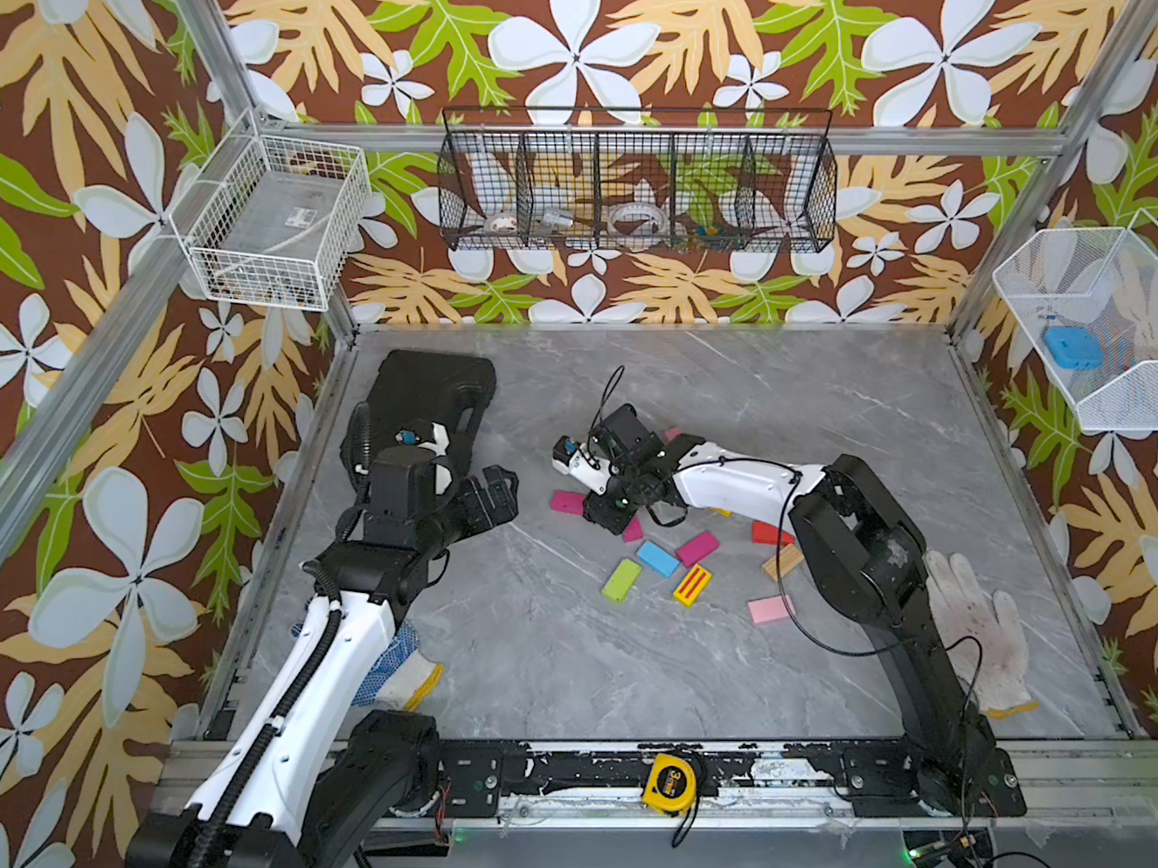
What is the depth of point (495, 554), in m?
0.95
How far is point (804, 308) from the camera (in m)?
1.23
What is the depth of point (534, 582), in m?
0.92
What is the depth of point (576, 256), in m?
1.16
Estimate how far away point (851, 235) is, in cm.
110.8
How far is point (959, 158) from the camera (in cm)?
98.9
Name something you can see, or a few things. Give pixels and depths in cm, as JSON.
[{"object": "blue block", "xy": [662, 561], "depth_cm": 92.2}, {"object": "green block", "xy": [616, 588], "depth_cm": 90.2}, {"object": "black wire basket", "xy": [555, 180], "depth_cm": 101.6}, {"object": "yellow red striped block", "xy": [694, 584], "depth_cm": 90.0}, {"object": "magenta block", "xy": [699, 547], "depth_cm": 94.9}]
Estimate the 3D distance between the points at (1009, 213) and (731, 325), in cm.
50.3
